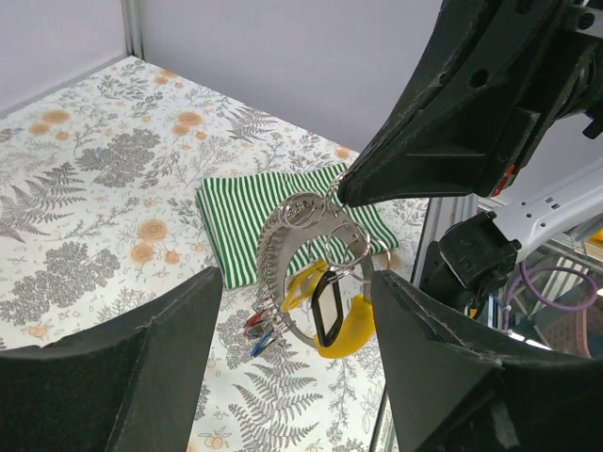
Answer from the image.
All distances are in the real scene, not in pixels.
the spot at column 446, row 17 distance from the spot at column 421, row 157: 68 mm
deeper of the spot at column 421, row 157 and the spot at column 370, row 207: the spot at column 370, row 207
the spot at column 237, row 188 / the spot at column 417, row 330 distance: 508 mm
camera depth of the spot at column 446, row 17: 175 mm
